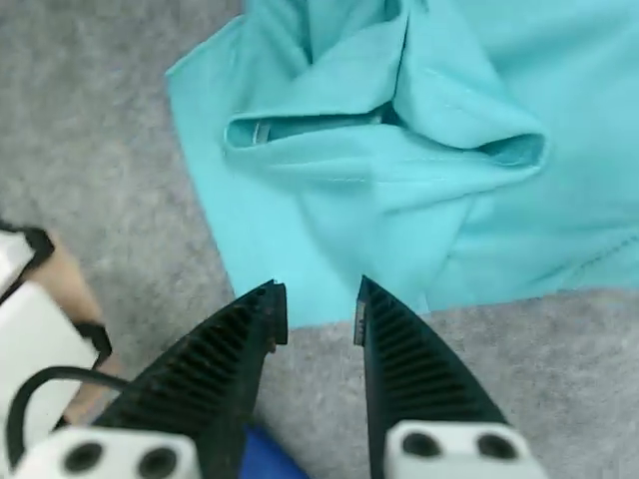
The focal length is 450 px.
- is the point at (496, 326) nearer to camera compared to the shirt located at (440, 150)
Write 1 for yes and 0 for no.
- 0
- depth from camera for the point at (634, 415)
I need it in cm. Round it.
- The depth is 21 centimeters.
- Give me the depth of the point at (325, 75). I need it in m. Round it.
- It's roughly 0.13 meters from the lens.
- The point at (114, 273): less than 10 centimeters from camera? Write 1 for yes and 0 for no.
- 0
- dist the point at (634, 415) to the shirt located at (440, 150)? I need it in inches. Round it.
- They're about 7 inches apart.
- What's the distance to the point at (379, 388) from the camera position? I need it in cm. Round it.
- That's 9 centimeters.
